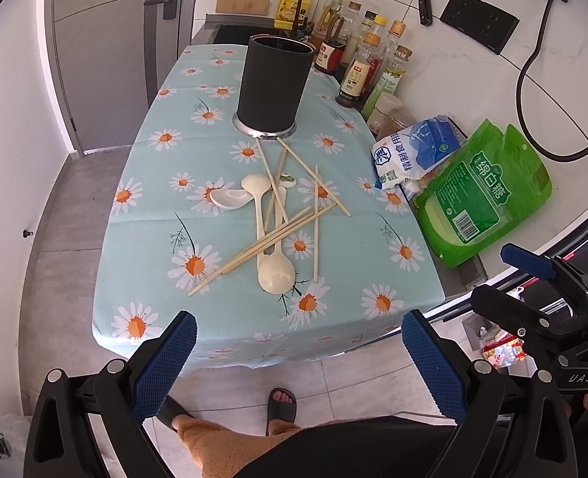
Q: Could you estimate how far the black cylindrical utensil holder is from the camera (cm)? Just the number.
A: 34.0
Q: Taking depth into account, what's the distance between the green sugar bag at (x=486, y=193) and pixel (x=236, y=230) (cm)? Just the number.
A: 35.5
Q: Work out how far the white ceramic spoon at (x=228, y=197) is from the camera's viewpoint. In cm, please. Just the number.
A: 31.6
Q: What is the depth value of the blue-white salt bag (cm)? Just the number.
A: 39.8
